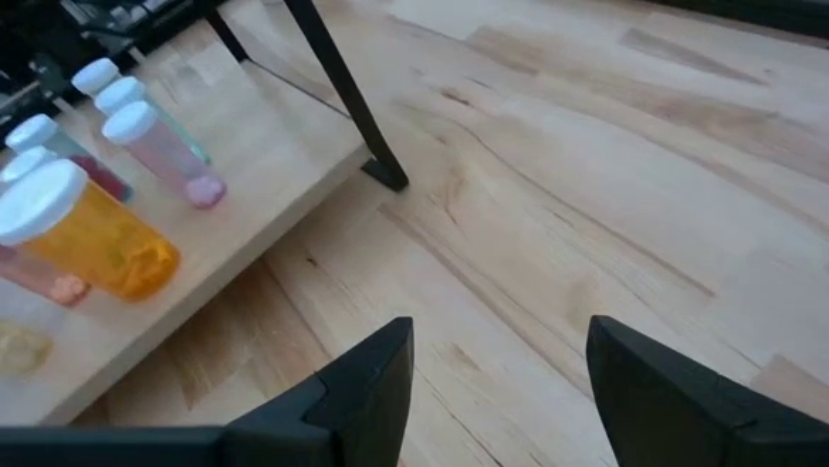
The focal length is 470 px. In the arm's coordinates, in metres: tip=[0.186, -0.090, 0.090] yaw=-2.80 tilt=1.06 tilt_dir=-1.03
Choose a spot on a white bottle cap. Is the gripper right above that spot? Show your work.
White bottle cap: pixel (131, 122)
Spot straight below the gripper: (564, 452)
Gap right in the picture ≈ -0.182 m
Gap up in the picture ≈ 0.145 m
Picture right, in the arm's axes = (cos(yaw), sin(yaw)) = (cos(-2.80), sin(-2.80)) = (-0.942, -0.335)
Picture up, in the arm's axes = (-sin(yaw), cos(yaw)) = (0.335, -0.942)
Move = gap right · picture right + gap up · picture up = -0.182 · (-0.942, -0.335) + 0.145 · (0.335, -0.942) = (0.220, -0.076) m
New position = tip + move = (0.186, -0.090) + (0.220, -0.076) = (0.406, -0.166) m
Distance to move = √(0.220² + (-0.076)²) = 0.233 m
Lined up (within 0.02 m)? 0.233 ≥ 0.02, so no
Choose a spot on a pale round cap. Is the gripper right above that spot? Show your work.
Pale round cap: pixel (124, 91)
Spot straight below the gripper: (564, 452)
Gap right in the picture ≈ -0.202 m
Gap up in the picture ≈ 0.179 m
Picture right, in the arm's axes = (cos(yaw), sin(yaw)) = (cos(-2.80), sin(-2.80)) = (-0.942, -0.335)
Picture up, in the arm's axes = (-sin(yaw), cos(yaw)) = (0.335, -0.942)
Move = gap right · picture right + gap up · picture up = -0.202 · (-0.942, -0.335) + 0.179 · (0.335, -0.942) = (0.250, -0.101) m
New position = tip + move = (0.186, -0.090) + (0.250, -0.101) = (0.436, -0.191) m
Distance to move = √(0.250² + (-0.101)²) = 0.270 m
Lined up (within 0.02 m)? 0.270 ≥ 0.02, so no
